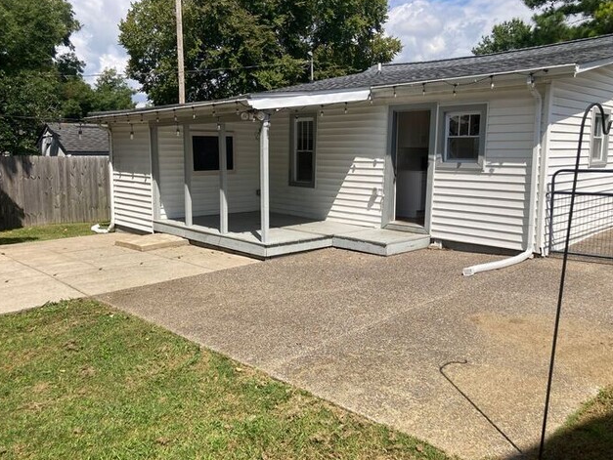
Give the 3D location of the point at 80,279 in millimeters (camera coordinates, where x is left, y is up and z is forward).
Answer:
(3107, -686, 6973)

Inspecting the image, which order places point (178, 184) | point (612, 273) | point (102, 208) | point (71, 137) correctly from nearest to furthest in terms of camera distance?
point (612, 273), point (178, 184), point (102, 208), point (71, 137)

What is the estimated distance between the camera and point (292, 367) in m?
3.95

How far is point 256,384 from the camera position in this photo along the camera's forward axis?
3.67m

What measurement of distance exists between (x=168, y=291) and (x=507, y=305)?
157 inches

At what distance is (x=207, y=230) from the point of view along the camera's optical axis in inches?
360

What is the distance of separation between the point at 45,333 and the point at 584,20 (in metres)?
22.5

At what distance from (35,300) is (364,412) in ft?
14.8

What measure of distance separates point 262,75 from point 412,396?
23.9m

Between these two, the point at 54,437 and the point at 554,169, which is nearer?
the point at 54,437

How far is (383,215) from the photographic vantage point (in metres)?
9.20

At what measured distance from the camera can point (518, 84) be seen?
7132 mm

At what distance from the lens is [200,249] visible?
357 inches

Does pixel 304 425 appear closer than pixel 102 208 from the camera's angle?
Yes

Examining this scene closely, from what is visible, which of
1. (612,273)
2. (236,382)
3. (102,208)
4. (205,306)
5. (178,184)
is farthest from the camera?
(102,208)

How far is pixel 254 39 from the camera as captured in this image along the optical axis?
84.1 feet

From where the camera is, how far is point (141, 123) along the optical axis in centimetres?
1045

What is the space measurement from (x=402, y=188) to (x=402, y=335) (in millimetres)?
6017

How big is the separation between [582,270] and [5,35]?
1824cm

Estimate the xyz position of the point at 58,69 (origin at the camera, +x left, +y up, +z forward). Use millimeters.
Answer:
(20496, 13234, 41820)

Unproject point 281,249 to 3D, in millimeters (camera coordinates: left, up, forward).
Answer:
(400, -308, 7981)

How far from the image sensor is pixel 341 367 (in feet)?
12.9

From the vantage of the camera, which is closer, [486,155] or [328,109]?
[486,155]
